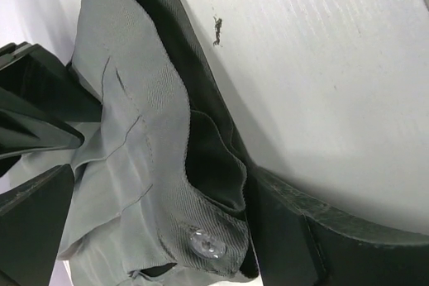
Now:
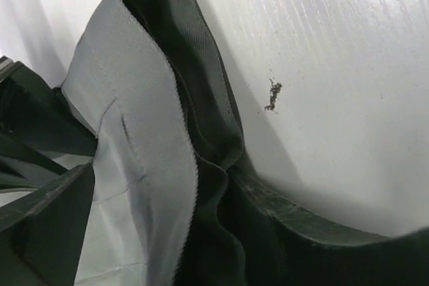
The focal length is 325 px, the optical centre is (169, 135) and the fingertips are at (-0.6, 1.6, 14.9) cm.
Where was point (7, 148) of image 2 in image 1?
[21, 107]
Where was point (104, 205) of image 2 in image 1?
[109, 160]
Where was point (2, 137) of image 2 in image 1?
[19, 99]
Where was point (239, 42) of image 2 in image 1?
out of view
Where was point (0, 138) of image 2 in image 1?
[16, 99]
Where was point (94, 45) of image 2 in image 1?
[88, 14]
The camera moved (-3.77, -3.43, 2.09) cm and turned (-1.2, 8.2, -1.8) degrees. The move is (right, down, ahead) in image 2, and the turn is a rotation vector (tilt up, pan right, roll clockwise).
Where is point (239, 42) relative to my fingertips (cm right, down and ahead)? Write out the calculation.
In image 1: out of view, so can't triangulate
Depth ~ 13.0 cm
Right of the camera = (x - centre x) * depth / focal length = (239 - 169) * 13.0 / 325 = 2.8 cm
Down from the camera = (y - centre y) * depth / focal length = (42 - 135) * 13.0 / 325 = -3.7 cm
From the fingertips = (right, down, depth) - fingertips = (2.8, -3.7, 13.0) - (-0.6, 1.6, 14.9) = (3.4, -5.3, -1.9) cm
Between the fingers? no
